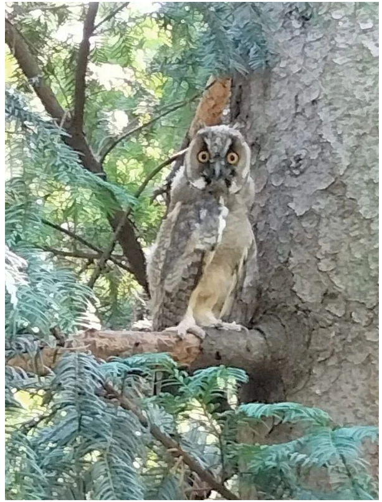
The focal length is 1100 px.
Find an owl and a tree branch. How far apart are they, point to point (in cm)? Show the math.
Owl: at (203, 236), depth ≈ 156.7 cm
Tree branch: at (76, 144), depth ≈ 155.9 cm
Difference across the image ≈ 22.2 cm
Depth difference = 156.7 - 155.9 = 0.8 cm
Straight-line distance = sqrt(difference across the image^2 + depth difference^2) = sqrt(22.2^2 + 0.8^2) = 22.2 cm
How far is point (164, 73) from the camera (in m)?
1.58
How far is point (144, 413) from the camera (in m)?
1.38
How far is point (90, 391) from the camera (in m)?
1.35
